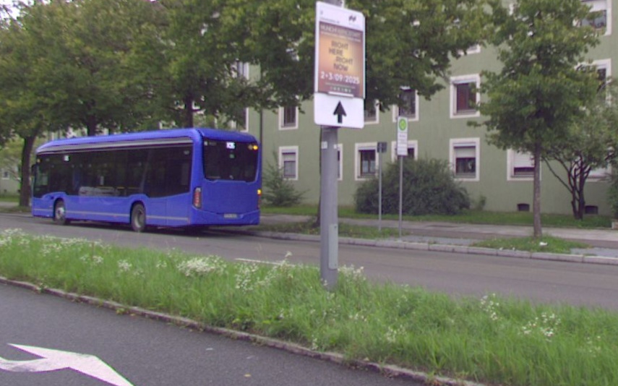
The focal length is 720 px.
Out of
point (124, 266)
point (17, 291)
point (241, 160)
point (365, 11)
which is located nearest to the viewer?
point (365, 11)

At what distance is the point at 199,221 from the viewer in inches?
876

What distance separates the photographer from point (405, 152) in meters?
21.0

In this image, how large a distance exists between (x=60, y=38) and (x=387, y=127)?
15550 mm

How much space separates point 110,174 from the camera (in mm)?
30306

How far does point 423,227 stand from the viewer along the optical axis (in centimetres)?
2510

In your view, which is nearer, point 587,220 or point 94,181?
point 587,220

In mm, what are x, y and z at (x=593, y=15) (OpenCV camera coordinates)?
(7207, -4367, 17481)

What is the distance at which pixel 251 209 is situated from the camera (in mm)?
23463

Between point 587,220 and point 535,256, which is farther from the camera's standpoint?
point 587,220

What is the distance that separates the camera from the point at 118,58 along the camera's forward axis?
28019mm

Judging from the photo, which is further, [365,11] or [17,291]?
[17,291]

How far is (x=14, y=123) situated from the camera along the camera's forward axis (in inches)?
1549

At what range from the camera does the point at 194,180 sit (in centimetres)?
2237

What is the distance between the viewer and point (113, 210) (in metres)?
26.0

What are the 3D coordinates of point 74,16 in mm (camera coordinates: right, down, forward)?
(-9968, -7446, 32356)

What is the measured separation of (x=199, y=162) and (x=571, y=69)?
1140cm

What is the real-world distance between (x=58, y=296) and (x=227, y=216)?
535 inches

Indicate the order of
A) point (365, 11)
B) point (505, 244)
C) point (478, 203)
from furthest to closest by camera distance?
1. point (478, 203)
2. point (505, 244)
3. point (365, 11)

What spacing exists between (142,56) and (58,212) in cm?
672

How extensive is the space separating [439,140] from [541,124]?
57.1ft

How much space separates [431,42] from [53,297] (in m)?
15.1

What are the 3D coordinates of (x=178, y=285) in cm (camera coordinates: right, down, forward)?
(-138, 96, 803)
